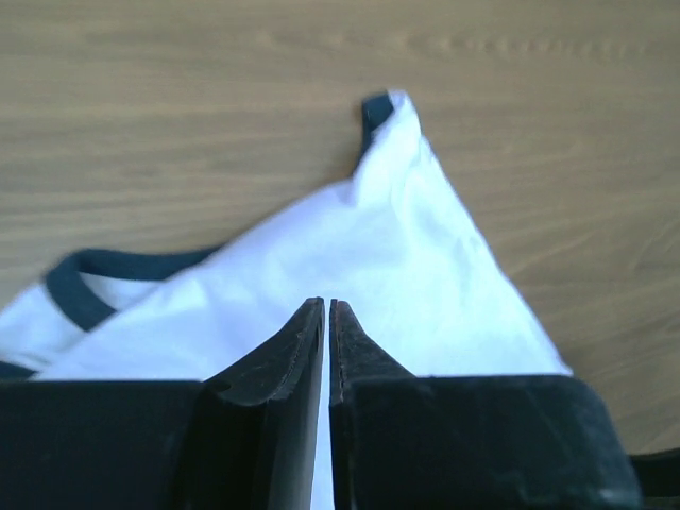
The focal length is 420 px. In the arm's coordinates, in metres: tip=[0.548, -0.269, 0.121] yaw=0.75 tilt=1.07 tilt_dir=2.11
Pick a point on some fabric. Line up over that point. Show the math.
Fabric: pixel (386, 241)
Going straight down, the gripper lands at: (275, 311)
Error right in the image ≈ 0.063 m
Error up in the image ≈ 0.041 m
Image right, in the arm's axes = (cos(yaw), sin(yaw)) = (cos(0.75), sin(0.75)) = (0.732, 0.682)
Image up, in the arm's axes = (-sin(yaw), cos(yaw)) = (-0.682, 0.732)
Move = error right × image right + error up × image up = 0.063 × (0.732, 0.682) + 0.041 × (-0.682, 0.732) = (0.018, 0.073) m
Target = tip + move = (0.548, -0.269) + (0.018, 0.073) = (0.566, -0.196) m
Distance to move = √(0.018² + 0.073²) = 0.075 m
Lined up before the move (within 0.02 m)? 0.075 ≥ 0.02, so no
